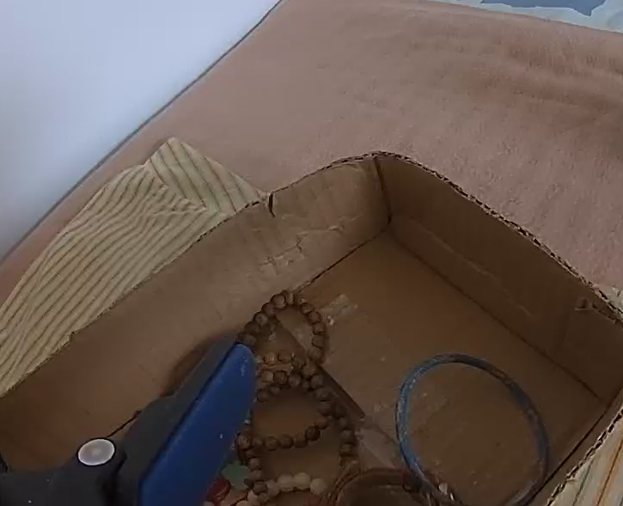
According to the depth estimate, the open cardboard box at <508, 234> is twenty centimetres from the camera.
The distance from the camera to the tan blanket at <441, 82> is thirty-nine centimetres.
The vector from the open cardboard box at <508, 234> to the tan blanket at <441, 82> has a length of twenty-two centimetres.
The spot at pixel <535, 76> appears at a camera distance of thirty-six centimetres.
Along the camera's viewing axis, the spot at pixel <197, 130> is forty-two centimetres out.
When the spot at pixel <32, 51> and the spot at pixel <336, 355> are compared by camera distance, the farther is the spot at pixel <32, 51>.
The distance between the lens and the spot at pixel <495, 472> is twenty centimetres.
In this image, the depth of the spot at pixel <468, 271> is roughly twenty-four centimetres.
